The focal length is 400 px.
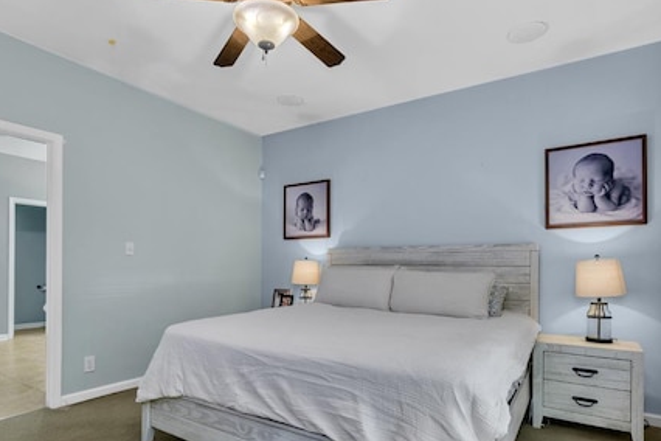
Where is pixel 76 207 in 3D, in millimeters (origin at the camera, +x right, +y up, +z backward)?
(-1952, 78, -3093)

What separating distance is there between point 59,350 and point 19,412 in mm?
490

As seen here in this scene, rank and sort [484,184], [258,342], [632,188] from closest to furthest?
[258,342]
[632,188]
[484,184]

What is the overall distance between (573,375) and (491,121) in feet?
6.71

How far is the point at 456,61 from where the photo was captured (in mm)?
3106

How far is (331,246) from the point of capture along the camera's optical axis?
4.18 meters

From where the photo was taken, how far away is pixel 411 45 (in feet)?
9.53

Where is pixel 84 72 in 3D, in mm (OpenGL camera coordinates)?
(-1919, 1127, -3261)

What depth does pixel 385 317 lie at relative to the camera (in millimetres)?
2687

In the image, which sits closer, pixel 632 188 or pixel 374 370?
pixel 374 370

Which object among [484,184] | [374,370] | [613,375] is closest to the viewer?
[374,370]

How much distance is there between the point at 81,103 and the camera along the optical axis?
10.6ft

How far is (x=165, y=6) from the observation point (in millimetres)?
2508

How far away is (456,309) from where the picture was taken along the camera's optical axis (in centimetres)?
272

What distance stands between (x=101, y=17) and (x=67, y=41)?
500 mm

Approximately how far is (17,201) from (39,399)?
3.95 meters

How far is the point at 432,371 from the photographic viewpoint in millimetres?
1402

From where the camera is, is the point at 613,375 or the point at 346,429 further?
the point at 613,375

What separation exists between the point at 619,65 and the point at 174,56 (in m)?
3.19

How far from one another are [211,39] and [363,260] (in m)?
2.20

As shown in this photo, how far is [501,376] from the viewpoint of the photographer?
1.56 m

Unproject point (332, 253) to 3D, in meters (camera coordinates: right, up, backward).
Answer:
(0.03, -0.37, -4.06)

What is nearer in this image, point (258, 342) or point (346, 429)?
point (346, 429)
